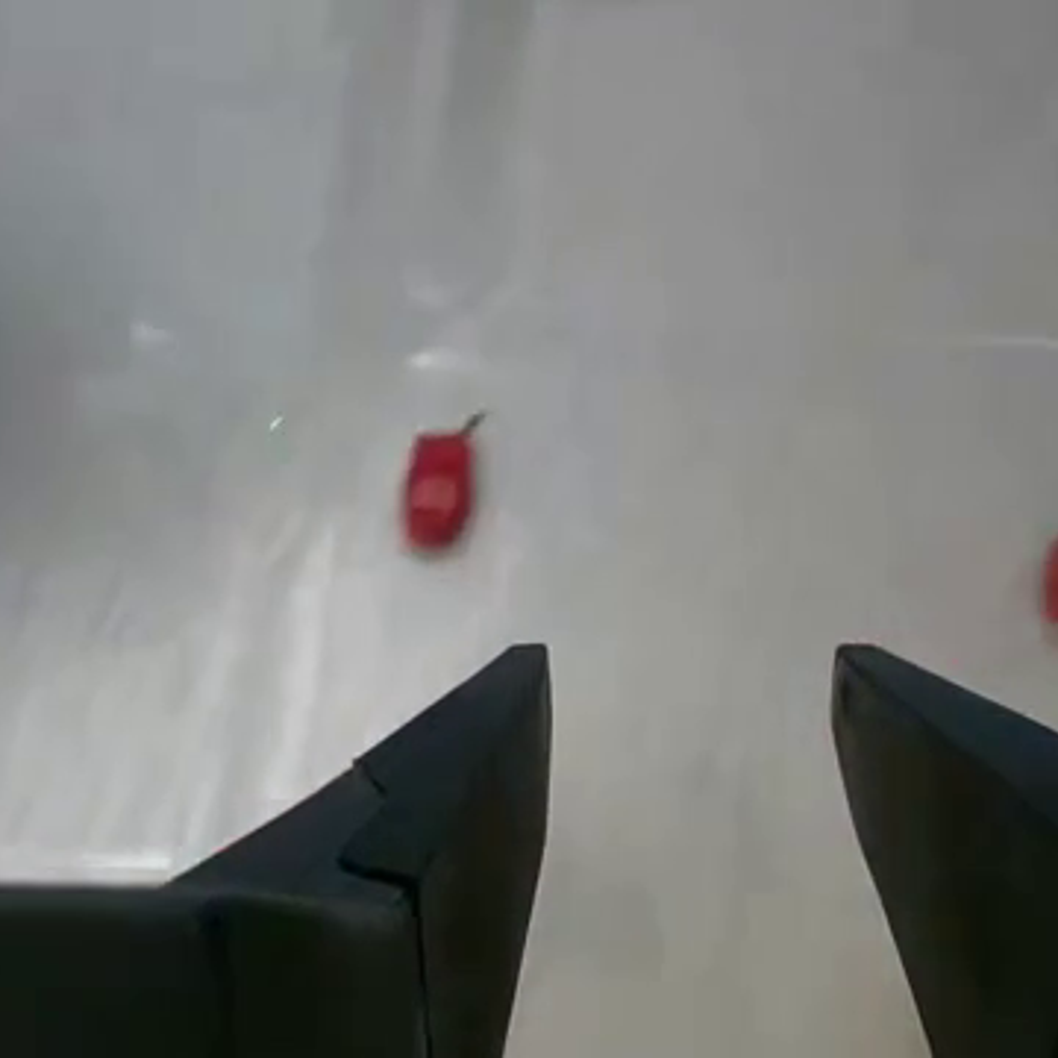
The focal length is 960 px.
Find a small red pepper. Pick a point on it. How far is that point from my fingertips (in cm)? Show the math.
Where the fingertips would meet: pixel (695, 705), depth ≈ 11.0 cm
Small red pepper: pixel (439, 483), depth ≈ 30.3 cm
Ahead = object depth - fingertip depth = 30.3 - 11.0 = 19.3 cm
Right of the fingertips ≈ -6.3 cm
Down from the fingertips ≈ -3.7 cm
Distance = sqrt(ahead^2 + right^2 + down^2) = sqrt(19.3^2 + (-6.3)^2 + (-3.7)^2) = 20.6 cm
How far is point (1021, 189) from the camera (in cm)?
40.2
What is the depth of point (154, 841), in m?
0.278
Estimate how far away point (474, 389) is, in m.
0.339
